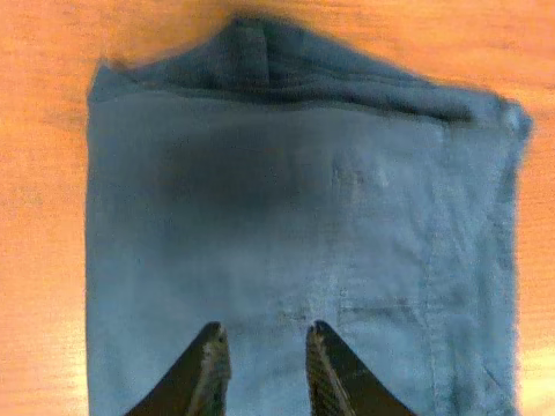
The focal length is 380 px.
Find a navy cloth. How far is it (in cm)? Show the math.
Position in the image: (302, 177)
Opposite edges: (87, 216), (513, 216)
Span in pixels = 513 - 87 = 426 px
True span ≈ 27.3 cm
Depth = focal length × true span / span in pixels = 380 × 27.3 / 426 = 24.4 cm
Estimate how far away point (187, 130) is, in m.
0.221
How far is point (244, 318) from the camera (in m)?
0.221
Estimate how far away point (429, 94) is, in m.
0.249
